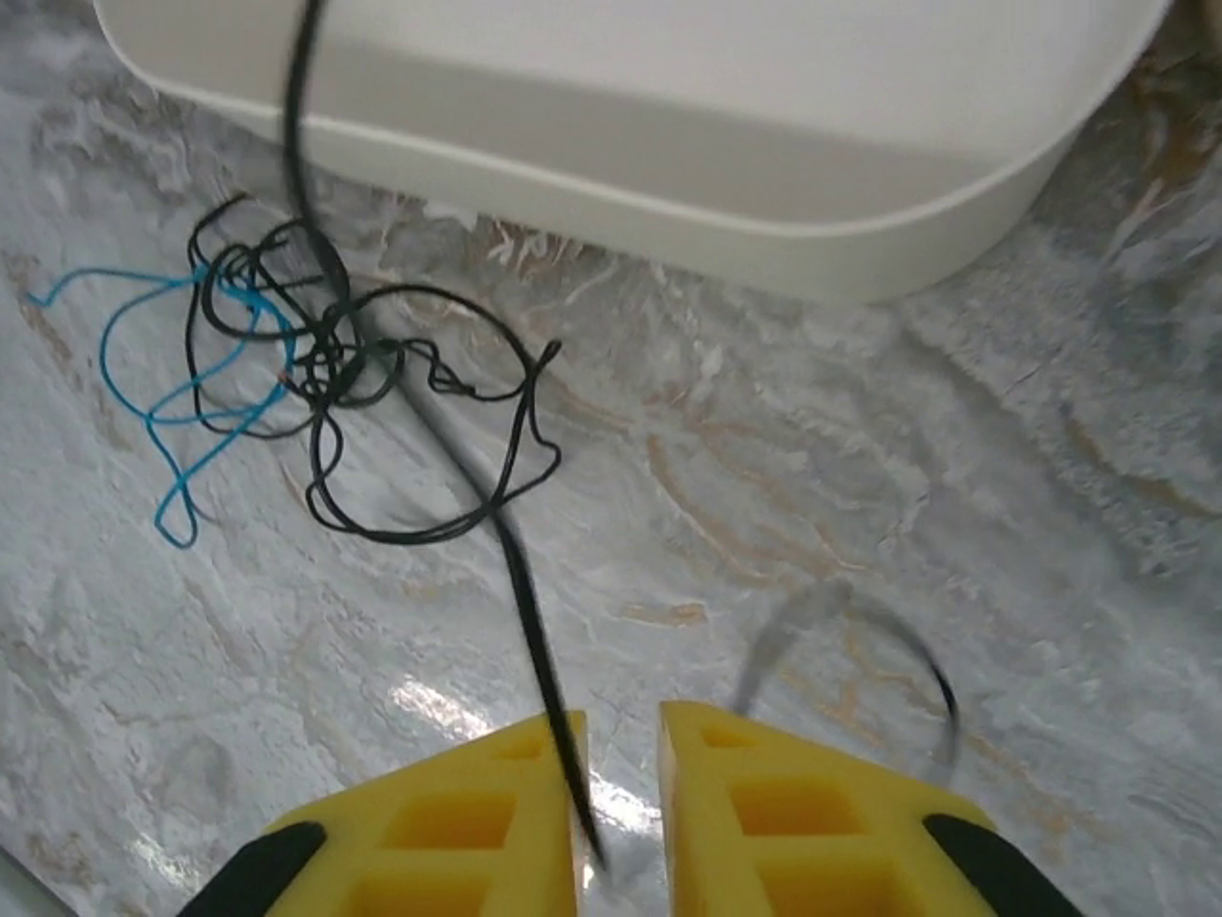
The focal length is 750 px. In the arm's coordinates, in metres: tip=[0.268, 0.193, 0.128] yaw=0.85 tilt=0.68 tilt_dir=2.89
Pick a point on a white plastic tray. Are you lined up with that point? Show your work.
White plastic tray: pixel (804, 148)
Spot straight below the gripper: (767, 651)
Error right in the image: about 0.018 m
Error up in the image: about 0.134 m
Image right, in the arm's axes = (cos(yaw), sin(yaw)) = (cos(0.85), sin(0.85)) = (0.660, 0.751)
Image up, in the arm's axes = (-sin(yaw), cos(yaw)) = (-0.751, 0.660)
Move = error right * image right + error up * image up = 0.018 * (0.660, 0.751) + 0.134 * (-0.751, 0.660) = (-0.089, 0.102) m
Target = tip + move = (0.268, 0.193) + (-0.089, 0.102) = (0.179, 0.295) m
Distance to move = sqrt((-0.089)^2 + 0.102^2) = 0.135 m
Lined up (within 0.02 m)? 0.135 >= 0.02, so no
